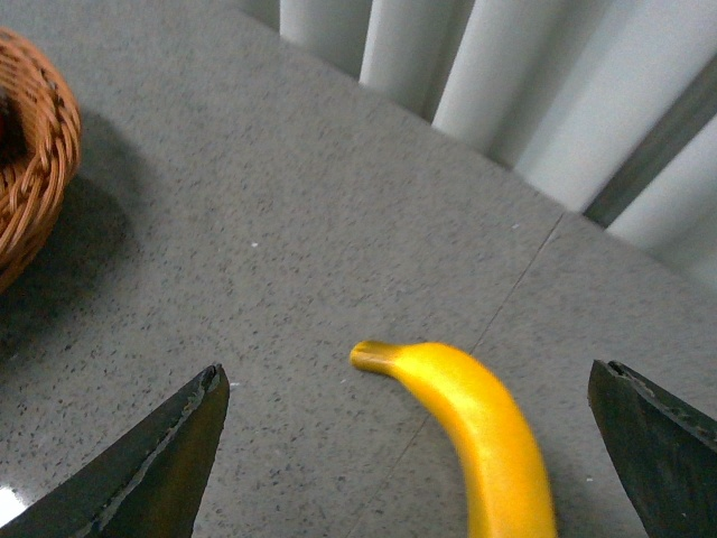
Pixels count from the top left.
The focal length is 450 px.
Q1. find the forward offset of the wicker basket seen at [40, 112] from the fingertips along the gripper's axis
A1. 19.5 cm

Q2. How much must you move, and which ways, to put your fingers on the banana?
A2. 5.9 cm right, 11.6 cm down and 4.6 cm forward

Q3. What planar nudge makes the fingers point straight at the wicker basket?
A3. 19.5 cm left and 2.2 cm up

